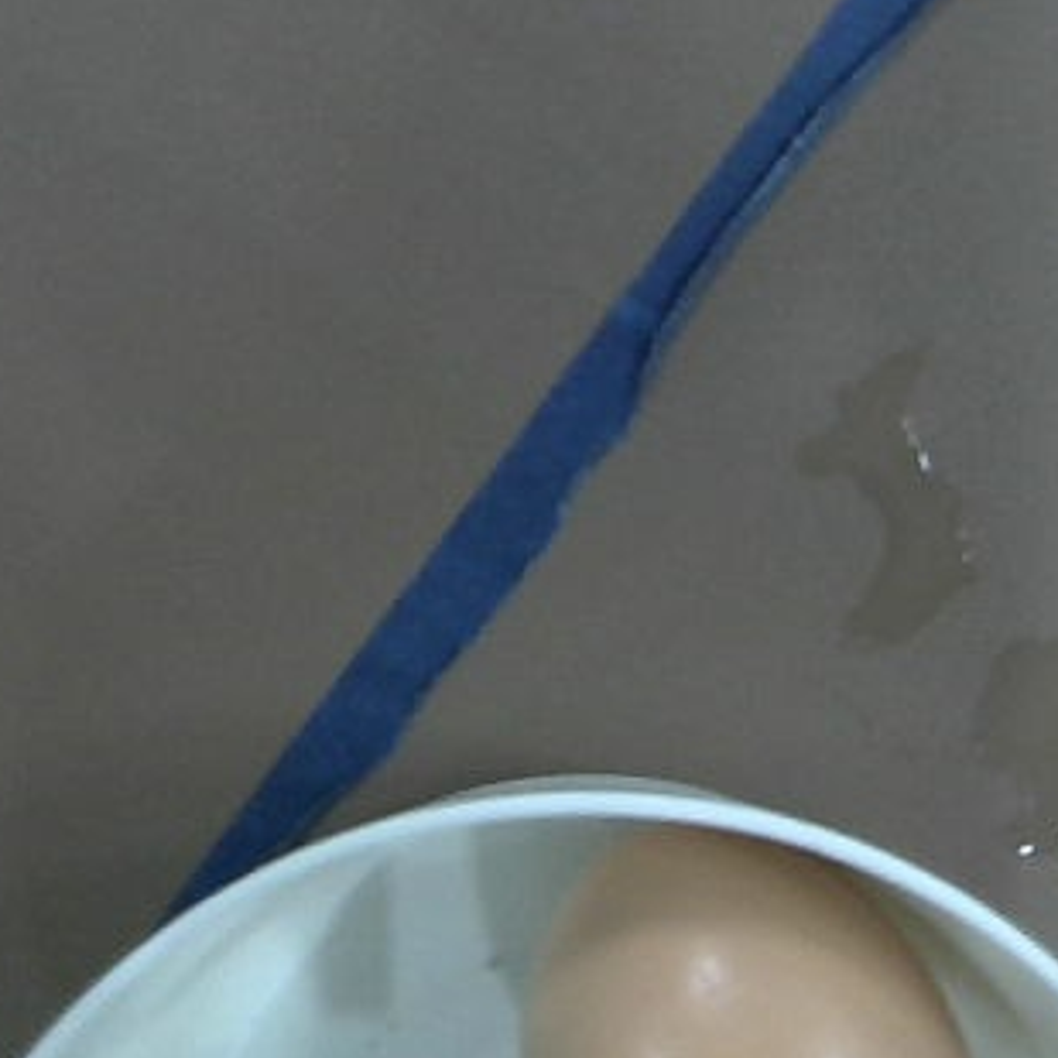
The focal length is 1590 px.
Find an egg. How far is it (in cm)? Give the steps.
Location: (731, 1018)
Endpoints: (529, 999), (939, 999)
Span in pixels = 939 - 529 = 410 px
True span ~ 4.1 cm
Depth = focal length * true span / span in pixels = 1590 * 4.1 / 410 = 15.9 cm
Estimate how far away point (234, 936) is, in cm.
17.0
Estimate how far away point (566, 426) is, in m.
0.18
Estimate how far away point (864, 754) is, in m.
0.18
